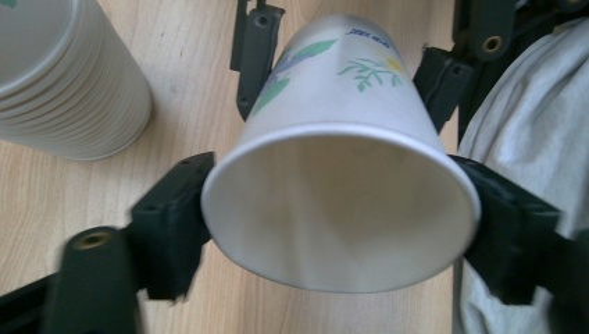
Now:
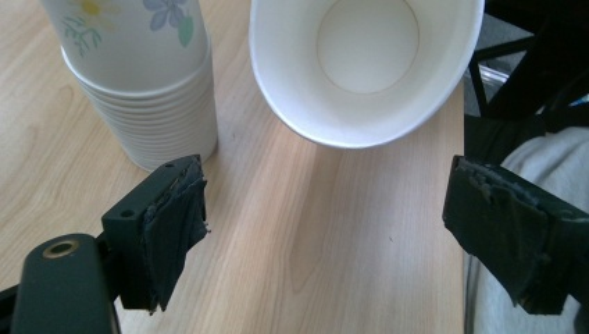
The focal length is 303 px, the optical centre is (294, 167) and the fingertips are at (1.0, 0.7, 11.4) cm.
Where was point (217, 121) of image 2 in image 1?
[146, 76]
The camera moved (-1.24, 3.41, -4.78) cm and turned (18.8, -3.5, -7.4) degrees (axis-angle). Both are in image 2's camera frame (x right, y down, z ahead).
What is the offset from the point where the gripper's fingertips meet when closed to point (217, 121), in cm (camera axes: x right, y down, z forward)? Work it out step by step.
Same point in image 1: (146, 76)
Lens distortion: small
With the camera's turn undone = (146, 76) rotated by (-18.8, 3.5, 7.4) degrees = (181, 163)
Parallax in y = 163 - 121 = 42 px
Pixels from centre = 163 - 167 = -4 px
Depth = (focal length * move down - pixels from centre * move ahead) / parallax = (303 * 3.41 - (-4) * (-4.78)) / 42 = (1033.23 - 19.12) / 42 = 1014.11 / 42 = 24.1 cm
Right of the camera = (x - centre x) * depth / focal length = (217 - 294) * 24.1 / 303 = -6.1 cm
Down from the camera = (y - centre y) * depth / focal length = (121 - 167) * 24.1 / 303 = -3.7 cm
From the fingertips = (right, down, depth) - fingertips = (-6.1, -3.7, 24.1) - (1.0, 0.7, 11.4) = (-7.1, -4.4, 12.7) cm
Is that point where the fingertips would close? no
